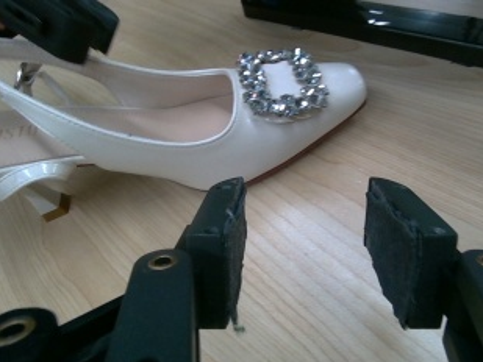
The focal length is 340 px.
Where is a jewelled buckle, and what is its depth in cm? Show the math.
Location: (288, 106)
Edges: (245, 88), (321, 80)
Size in pixels = √((321 - 245)² + (88 - 80)²) = 76 px
Actual size ≈ 3.8 cm
Depth = focal length · actual size / size in pixels = 340 · 3.8 / 76 = 17.0 cm
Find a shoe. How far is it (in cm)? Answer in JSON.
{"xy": [200, 128], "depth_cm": 20.8}
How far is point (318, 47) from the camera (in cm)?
25.1
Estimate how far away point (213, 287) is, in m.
0.07
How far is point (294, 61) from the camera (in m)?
0.18
